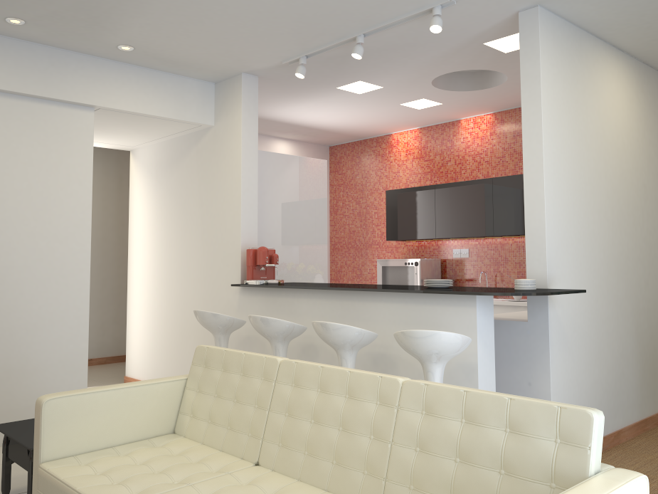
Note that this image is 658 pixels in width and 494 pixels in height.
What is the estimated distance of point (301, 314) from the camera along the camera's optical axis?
17.0ft

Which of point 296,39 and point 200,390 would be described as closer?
point 200,390

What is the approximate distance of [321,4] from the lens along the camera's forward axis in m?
4.32

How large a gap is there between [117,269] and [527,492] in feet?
26.4

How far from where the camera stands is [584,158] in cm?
471

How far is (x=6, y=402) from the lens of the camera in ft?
16.4

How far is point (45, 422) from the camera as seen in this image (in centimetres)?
313

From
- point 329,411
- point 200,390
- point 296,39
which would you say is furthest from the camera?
point 296,39

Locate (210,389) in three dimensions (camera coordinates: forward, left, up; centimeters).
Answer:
(346, 64, -77)

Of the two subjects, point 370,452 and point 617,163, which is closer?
point 370,452

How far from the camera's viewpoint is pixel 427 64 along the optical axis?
5645 mm

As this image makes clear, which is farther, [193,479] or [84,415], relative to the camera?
[84,415]

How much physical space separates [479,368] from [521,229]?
3197 mm

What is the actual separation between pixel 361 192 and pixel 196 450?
618 centimetres

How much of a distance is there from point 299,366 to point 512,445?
1159 mm

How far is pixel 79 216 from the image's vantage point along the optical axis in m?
5.39

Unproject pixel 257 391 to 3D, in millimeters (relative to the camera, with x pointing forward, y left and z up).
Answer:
(3165, 352, -715)

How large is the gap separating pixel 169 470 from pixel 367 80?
430 cm

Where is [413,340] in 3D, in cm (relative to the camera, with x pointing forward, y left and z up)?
(359, -48, -53)

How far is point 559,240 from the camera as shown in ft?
14.4

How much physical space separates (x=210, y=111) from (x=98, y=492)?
4.21 meters

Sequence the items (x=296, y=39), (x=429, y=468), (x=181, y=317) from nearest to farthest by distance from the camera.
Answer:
(x=429, y=468), (x=296, y=39), (x=181, y=317)

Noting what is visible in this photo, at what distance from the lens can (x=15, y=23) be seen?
4649mm
